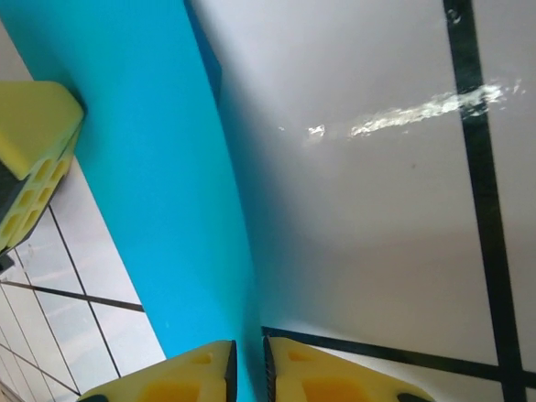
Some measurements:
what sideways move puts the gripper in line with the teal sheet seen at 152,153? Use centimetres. 3.2 to the left
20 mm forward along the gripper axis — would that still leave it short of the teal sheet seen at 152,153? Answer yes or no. Yes.
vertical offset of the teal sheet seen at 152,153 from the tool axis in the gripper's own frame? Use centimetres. 4.0 up
